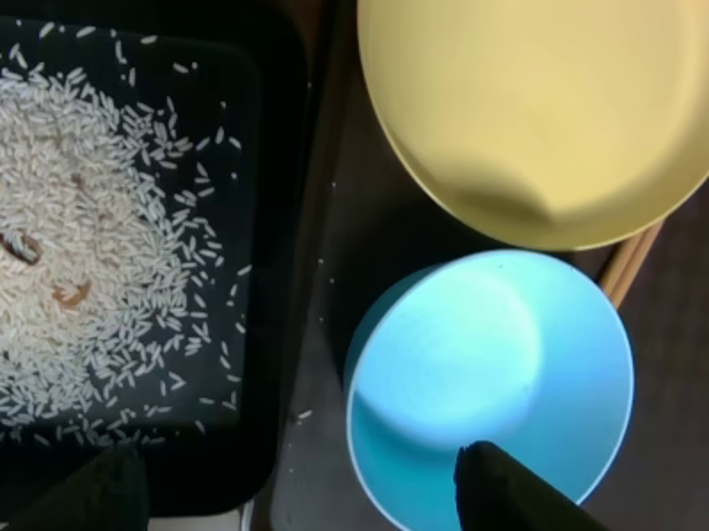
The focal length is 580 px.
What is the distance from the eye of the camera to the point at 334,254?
24.8 cm

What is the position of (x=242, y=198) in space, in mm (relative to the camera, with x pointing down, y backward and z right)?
(-28, -234, -46)

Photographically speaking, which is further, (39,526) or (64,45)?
(64,45)

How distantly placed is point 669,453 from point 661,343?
61mm

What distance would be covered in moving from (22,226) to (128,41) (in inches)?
3.19

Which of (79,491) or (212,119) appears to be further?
(212,119)

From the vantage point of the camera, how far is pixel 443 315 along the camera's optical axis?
26.7 centimetres

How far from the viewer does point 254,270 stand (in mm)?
239

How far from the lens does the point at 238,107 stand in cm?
22.8

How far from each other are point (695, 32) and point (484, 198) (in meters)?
0.124

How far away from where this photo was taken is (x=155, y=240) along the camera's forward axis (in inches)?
8.86

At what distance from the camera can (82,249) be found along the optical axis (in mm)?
214

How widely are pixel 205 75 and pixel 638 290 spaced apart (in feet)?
0.748

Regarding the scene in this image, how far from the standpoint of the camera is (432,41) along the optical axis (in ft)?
0.805

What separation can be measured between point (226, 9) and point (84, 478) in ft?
0.637

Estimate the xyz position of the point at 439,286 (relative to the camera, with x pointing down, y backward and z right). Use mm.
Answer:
(10, -264, 37)

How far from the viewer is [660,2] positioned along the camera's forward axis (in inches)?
10.73

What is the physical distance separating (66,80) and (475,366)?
8.38 inches

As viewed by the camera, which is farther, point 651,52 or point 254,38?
point 651,52

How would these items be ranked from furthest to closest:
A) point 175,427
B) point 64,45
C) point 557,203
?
point 557,203, point 175,427, point 64,45

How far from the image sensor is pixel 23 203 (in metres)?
0.204

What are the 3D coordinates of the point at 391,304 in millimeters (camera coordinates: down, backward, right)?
(16, -236, 14)

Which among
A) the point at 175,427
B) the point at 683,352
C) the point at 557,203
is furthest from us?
the point at 683,352
